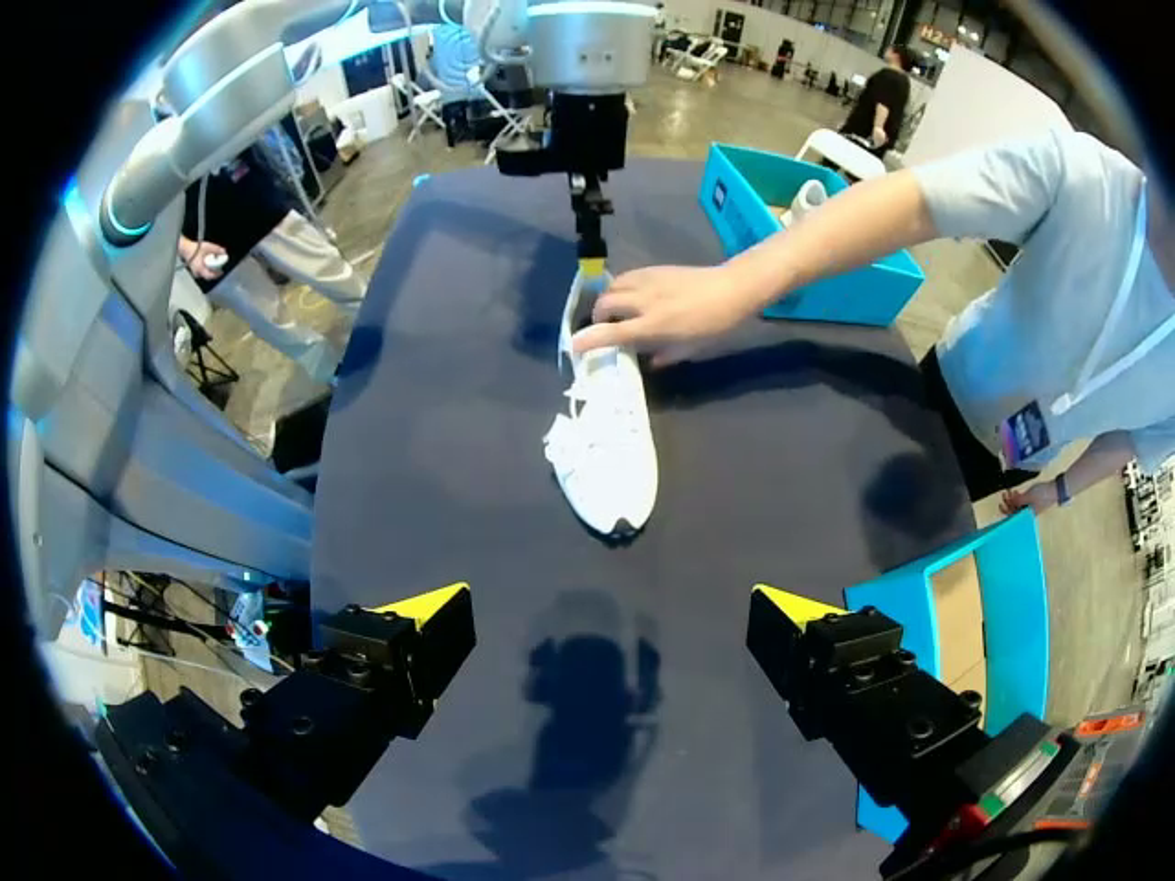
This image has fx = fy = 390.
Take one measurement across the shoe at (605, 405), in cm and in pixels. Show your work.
Real size: about 9.3 cm
Edge pixels: (557, 415), (645, 398)
Size in the image = sqrt((645 - 557)^2 + (415 - 398)^2) = 90 px
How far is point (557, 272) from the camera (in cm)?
55.6
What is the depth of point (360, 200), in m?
1.999
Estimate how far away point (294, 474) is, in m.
0.837
